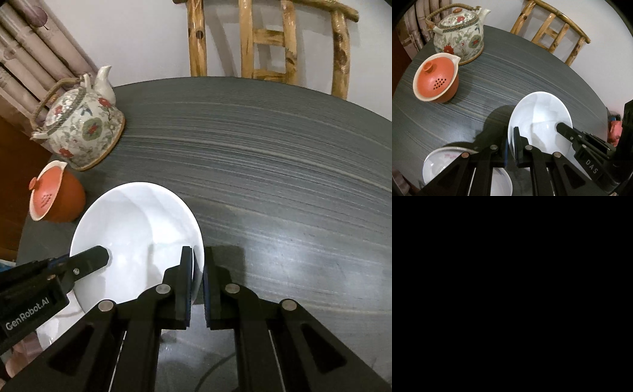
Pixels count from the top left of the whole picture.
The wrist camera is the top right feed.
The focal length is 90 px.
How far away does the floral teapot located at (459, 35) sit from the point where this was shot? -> About 117 mm.
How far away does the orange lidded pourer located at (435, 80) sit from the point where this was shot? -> About 96 mm.
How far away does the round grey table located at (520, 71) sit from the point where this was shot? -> About 236 mm.
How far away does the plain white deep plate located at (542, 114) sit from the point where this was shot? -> About 151 mm.
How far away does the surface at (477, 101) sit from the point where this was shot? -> About 183 mm.
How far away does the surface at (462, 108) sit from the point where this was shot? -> About 169 mm.
